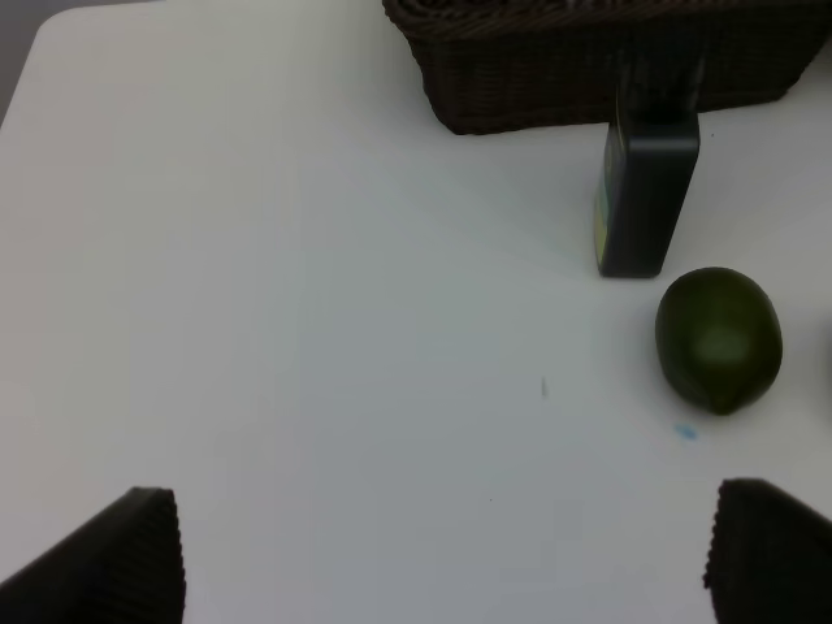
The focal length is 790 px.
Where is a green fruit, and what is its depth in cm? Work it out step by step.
Pixel: (718, 325)
Opposite edges: (701, 269), (736, 409)
Span in pixels = sqrt((736 - 701)**2 + (409 - 269)**2) = 144 px
Physical span ~ 7.3 cm
Distance = focal length * physical span / span in pixels = 790 * 7.3 / 144 = 40.0 cm
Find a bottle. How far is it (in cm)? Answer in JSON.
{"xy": [651, 155], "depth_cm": 36.9}
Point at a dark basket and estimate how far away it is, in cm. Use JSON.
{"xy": [507, 64], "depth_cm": 46.0}
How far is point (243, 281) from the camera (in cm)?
45.5
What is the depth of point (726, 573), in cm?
11.2
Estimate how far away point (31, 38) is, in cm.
59.4
